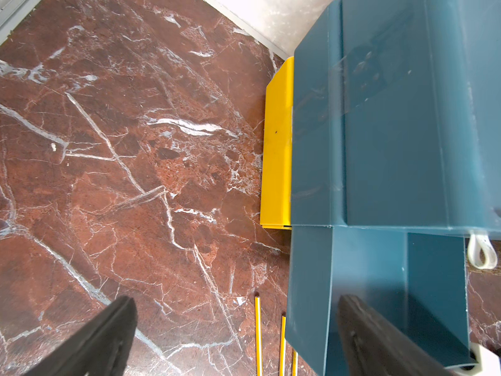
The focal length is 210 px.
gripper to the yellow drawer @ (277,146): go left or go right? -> right
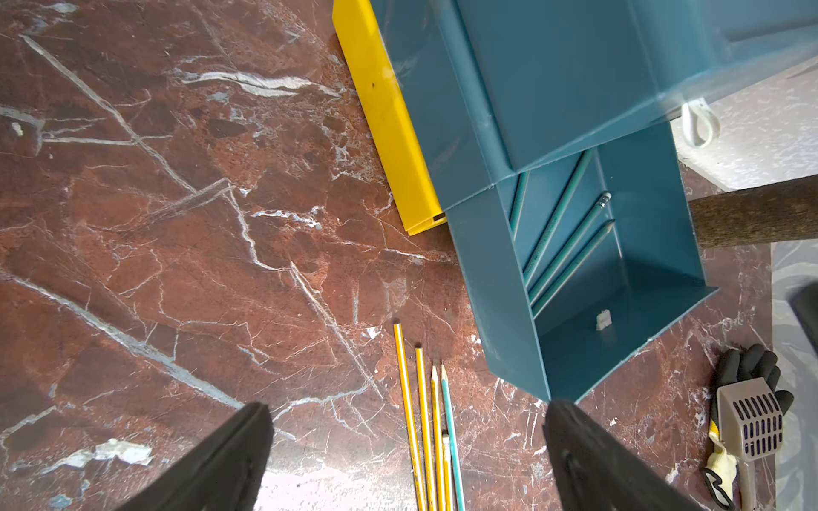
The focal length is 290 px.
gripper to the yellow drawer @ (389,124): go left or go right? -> left
